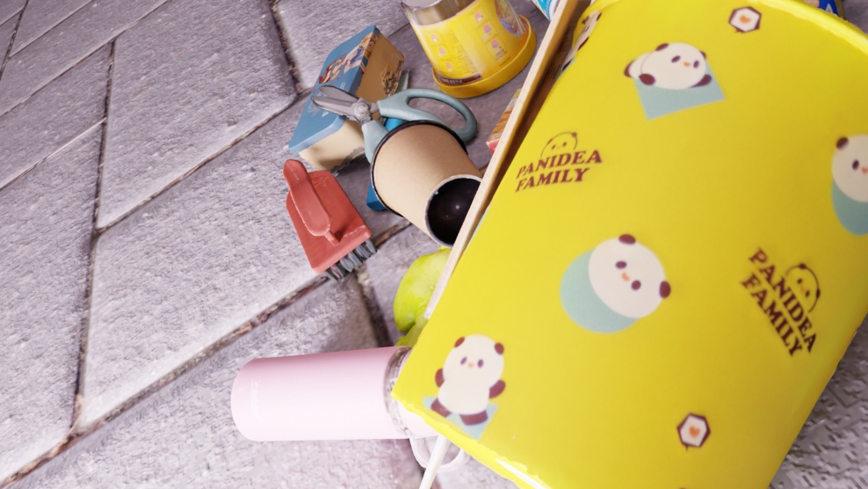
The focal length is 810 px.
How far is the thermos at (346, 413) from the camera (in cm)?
59.9
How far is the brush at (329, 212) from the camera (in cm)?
78.1
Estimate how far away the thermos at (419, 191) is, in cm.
68.2
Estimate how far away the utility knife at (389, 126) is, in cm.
85.6
